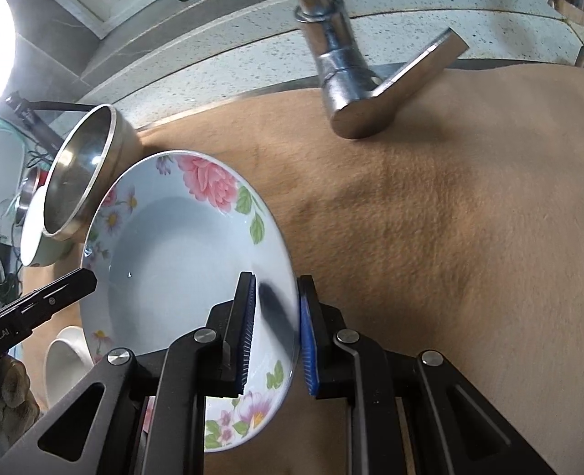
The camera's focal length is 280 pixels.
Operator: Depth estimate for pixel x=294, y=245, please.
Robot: 176 millimeters or so.
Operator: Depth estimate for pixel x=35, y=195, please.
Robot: 257 millimeters or so.
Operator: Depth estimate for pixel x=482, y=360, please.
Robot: 121 millimeters or so.
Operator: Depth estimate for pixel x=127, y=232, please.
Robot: 167 millimeters or so.
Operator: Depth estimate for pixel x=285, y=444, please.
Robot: 152 millimeters or so.
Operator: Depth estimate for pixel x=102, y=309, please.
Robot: 165 millimeters or so.
